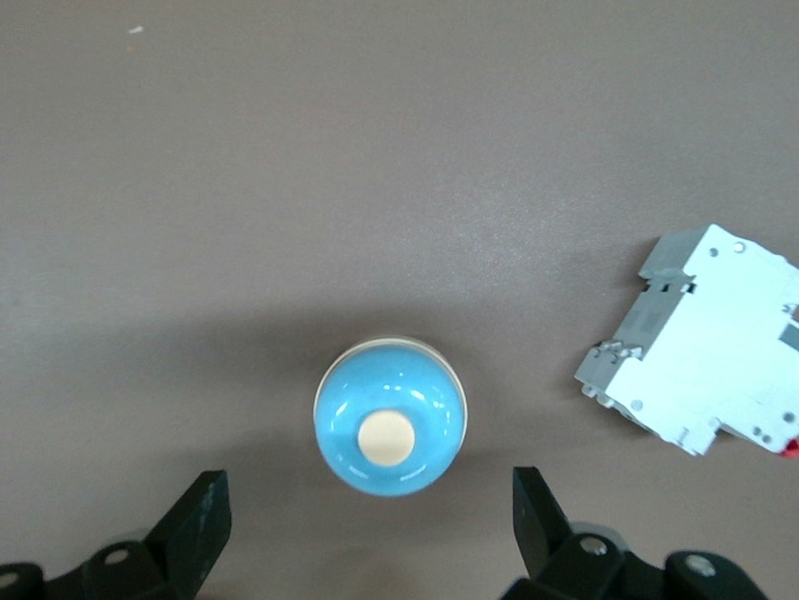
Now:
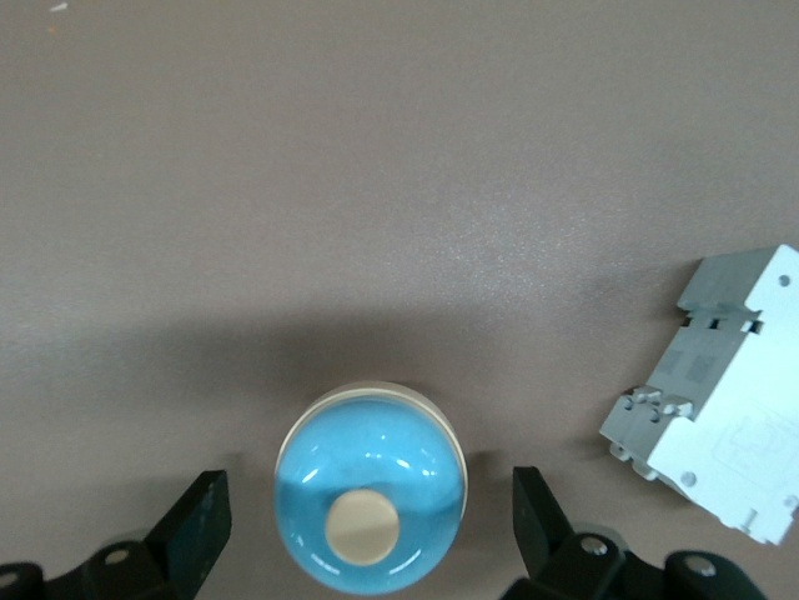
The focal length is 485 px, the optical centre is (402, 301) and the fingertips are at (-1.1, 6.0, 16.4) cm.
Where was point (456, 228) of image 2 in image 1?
[459, 211]
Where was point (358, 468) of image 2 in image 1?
[383, 395]
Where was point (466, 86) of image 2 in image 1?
[468, 94]
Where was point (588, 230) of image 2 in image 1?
[567, 213]
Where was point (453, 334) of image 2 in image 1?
[456, 297]
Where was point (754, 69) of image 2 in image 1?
[706, 80]
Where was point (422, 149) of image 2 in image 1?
[432, 146]
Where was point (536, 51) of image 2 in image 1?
[526, 65]
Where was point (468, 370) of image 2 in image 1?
[468, 326]
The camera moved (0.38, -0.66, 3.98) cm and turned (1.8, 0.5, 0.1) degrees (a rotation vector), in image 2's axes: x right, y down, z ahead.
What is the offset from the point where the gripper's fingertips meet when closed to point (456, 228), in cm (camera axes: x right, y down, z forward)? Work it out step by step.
In image 1: (459, 211)
Lens distortion: small
Without the rotation = (459, 211) rotated by (-1.8, -0.5, -0.1) degrees = (454, 227)
Disparity in x = 454 - 456 = -2 px, too small to triangulate
Depth by eye ≈ 16.8 cm
Right of the camera = (x - centre x) × depth / focal length = (456 - 402) × 16.8 / 485 = 1.9 cm
Down from the camera = (y - centre y) × depth / focal length = (228 - 301) × 16.8 / 485 = -2.5 cm
Offset = (right, down, depth) - fingertips = (1.9, -2.5, 16.8) - (-1.1, 6.0, 16.4) = (3.0, -8.5, 0.4) cm
Would closing now pinch that exact spot? no
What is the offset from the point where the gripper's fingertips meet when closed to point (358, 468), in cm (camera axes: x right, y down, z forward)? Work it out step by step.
In image 1: (383, 395)
Lens distortion: small
Without the rotation = (383, 395) rotated by (-1.8, -0.5, -0.1) degrees = (379, 411)
Disparity in y = 411 - 468 = -57 px
Pixels from centre = 411 - 301 = 110 px
Depth = (focal length × move down - pixels from centre × move ahead) / disparity = (485 × (-0.66) - 110 × 3.98) / (-57) = (-320.1 - 437.8) / (-57) = -757.9 / (-57) = 13.3 cm
Right of the camera = (x - centre x) × depth / focal length = (358 - 402) × 13.3 / 485 = -1.2 cm
Down from the camera = (y - centre y) × depth / focal length = (468 - 301) × 13.3 / 485 = 4.6 cm
Offset = (right, down, depth) - fingertips = (-1.2, 4.6, 13.3) - (-1.1, 6.0, 16.4) = (-0.1, -1.4, -3.1) cm
Would closing now pinch that exact spot? maybe
